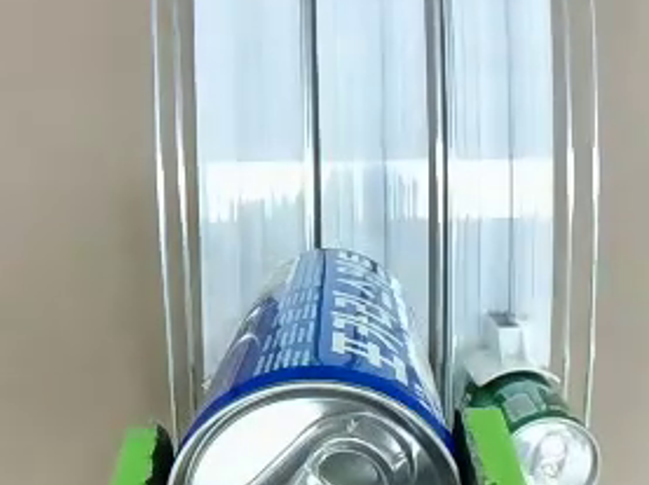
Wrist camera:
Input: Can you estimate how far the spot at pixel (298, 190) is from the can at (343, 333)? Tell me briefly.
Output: Approximately 33.9 cm.
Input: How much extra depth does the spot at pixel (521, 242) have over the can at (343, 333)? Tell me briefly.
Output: 33.8 cm.
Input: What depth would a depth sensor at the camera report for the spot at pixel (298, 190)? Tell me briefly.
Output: I'd estimate 50.1 cm.
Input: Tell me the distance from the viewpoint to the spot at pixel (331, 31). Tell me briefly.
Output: Approximately 48.8 cm.
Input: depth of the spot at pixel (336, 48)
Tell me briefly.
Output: I'd say 49.0 cm.
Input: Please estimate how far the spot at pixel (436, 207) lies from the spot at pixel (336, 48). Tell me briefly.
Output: Somewhere around 11.1 cm.
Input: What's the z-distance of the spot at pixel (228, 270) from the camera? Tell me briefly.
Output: 50.7 cm.
